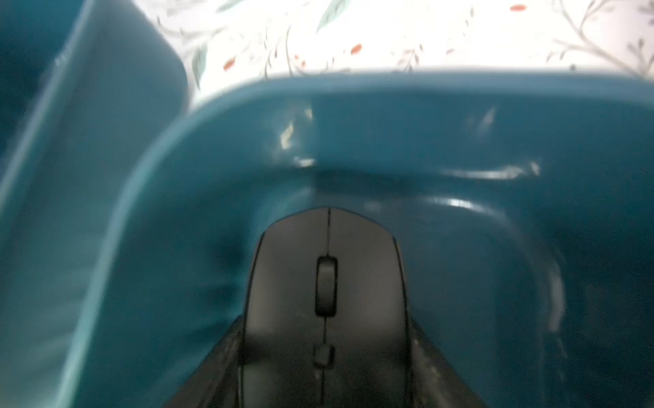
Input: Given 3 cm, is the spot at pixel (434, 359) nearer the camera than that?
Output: No.
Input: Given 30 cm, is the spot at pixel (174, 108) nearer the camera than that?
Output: Yes.
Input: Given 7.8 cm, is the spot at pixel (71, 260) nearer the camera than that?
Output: No.
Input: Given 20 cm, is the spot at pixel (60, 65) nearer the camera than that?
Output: Yes.
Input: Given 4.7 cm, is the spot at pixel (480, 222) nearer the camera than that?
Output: No.
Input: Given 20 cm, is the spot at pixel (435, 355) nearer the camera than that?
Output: Yes.
